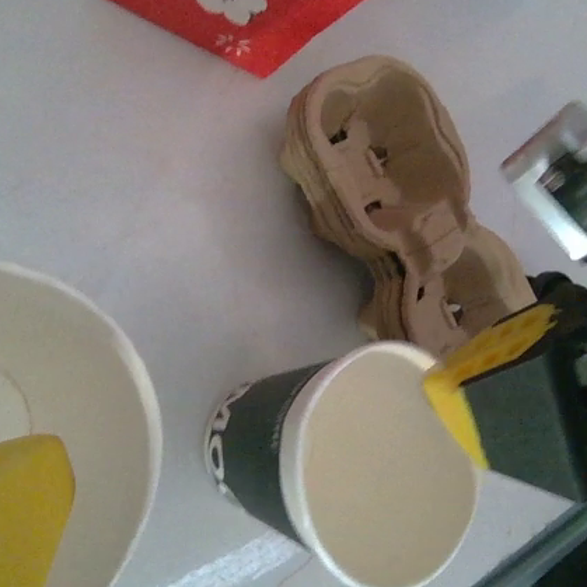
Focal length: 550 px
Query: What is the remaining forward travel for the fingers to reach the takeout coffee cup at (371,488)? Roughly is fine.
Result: About 8 centimetres, forward only.
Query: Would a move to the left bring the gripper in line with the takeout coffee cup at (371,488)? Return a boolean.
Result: false
